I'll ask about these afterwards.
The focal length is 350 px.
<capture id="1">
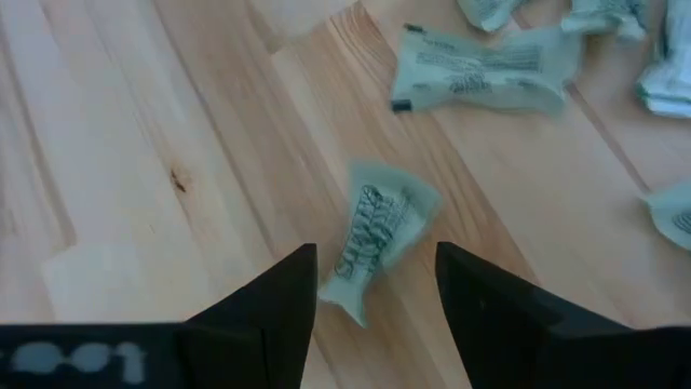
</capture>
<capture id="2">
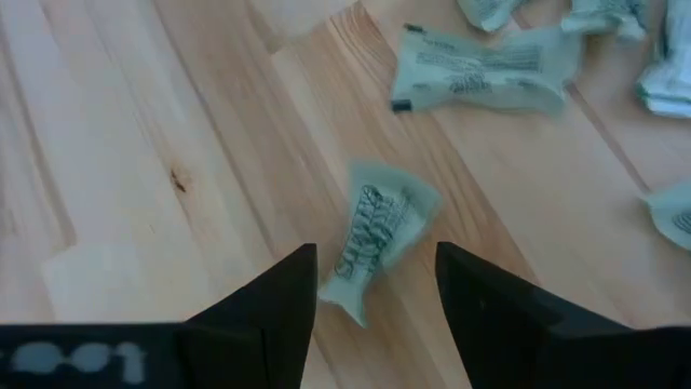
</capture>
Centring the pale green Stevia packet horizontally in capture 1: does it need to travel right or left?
Left

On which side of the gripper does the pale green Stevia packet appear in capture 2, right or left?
Right

